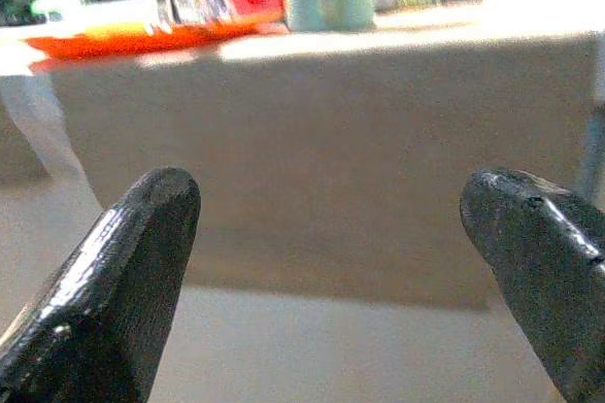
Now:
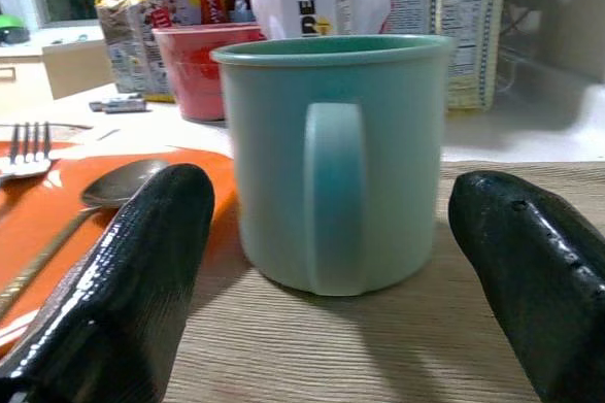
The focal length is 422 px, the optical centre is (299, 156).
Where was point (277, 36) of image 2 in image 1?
out of view
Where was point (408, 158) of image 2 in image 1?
out of view
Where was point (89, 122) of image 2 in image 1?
hidden
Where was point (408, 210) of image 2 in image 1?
out of view
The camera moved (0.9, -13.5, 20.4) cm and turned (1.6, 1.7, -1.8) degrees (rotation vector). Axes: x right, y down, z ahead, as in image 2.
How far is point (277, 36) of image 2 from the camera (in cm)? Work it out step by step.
Match in image 1: out of view, so can't triangulate
Depth by eye ≈ 33.5 cm
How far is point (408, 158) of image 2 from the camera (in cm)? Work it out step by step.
Match in image 1: out of view, so can't triangulate
Depth by eye ≈ 12.8 cm
